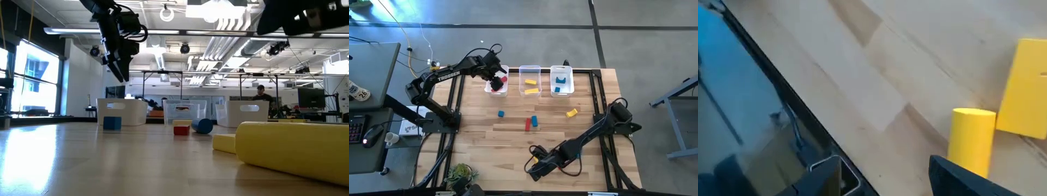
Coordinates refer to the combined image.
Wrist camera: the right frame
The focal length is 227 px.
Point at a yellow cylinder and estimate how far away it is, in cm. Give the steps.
Location: (972, 140)
Edge pixels: (950, 139), (992, 145)
Apparent size = √((992 - 950)² + (145 - 139)²) = 42 px
Physical size ≈ 2.9 cm
Depth = focal length × physical size / apparent size = 227 × 2.9 / 42 = 15.7 cm
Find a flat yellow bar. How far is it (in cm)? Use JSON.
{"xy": [1038, 88], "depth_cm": 14.0}
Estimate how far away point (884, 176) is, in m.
0.23
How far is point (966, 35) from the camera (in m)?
0.17
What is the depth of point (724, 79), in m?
0.38
